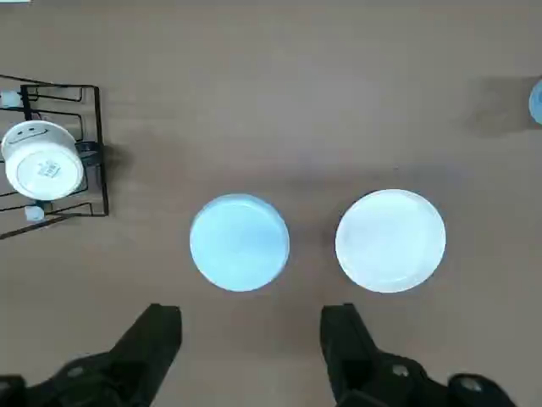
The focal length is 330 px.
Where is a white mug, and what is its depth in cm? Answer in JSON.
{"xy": [45, 159], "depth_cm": 43.3}
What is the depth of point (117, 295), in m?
0.64
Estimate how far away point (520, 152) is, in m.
0.53
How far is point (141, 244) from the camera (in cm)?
61.0
